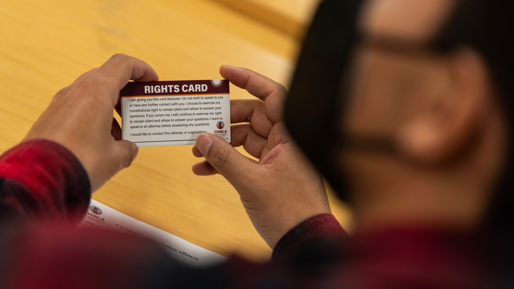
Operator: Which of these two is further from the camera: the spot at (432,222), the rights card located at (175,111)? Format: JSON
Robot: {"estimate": "rights card located at (175,111)"}
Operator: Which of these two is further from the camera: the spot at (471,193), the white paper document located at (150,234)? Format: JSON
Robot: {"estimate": "white paper document located at (150,234)"}
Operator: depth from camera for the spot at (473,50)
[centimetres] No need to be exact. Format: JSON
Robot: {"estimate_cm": 17}
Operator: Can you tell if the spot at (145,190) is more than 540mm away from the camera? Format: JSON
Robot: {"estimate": false}
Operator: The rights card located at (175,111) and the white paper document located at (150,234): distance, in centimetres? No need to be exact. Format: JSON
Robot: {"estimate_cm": 12}
